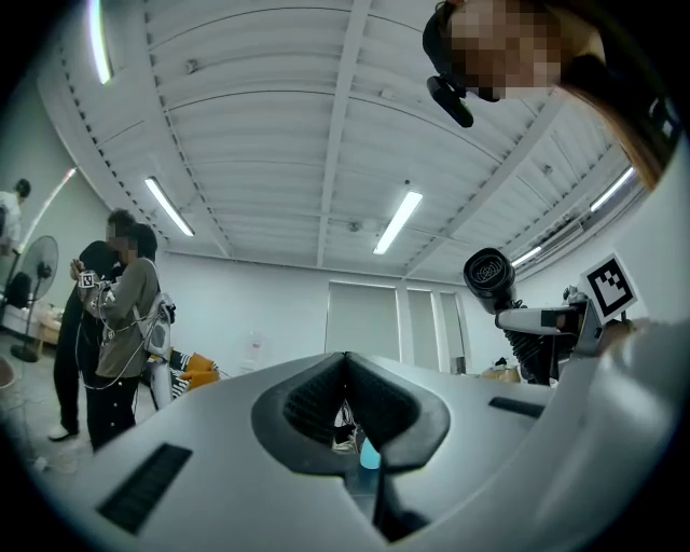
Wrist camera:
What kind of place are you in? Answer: A large indoor workspace
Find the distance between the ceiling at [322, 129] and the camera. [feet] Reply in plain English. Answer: The ceiling at [322, 129] has a depth from the camera of 4.4 feet.
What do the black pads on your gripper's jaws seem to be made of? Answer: Rubber or soft plastic
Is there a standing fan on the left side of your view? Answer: Yes, there is
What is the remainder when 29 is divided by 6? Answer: The remainder is 5, since 6 times 4 is 24.
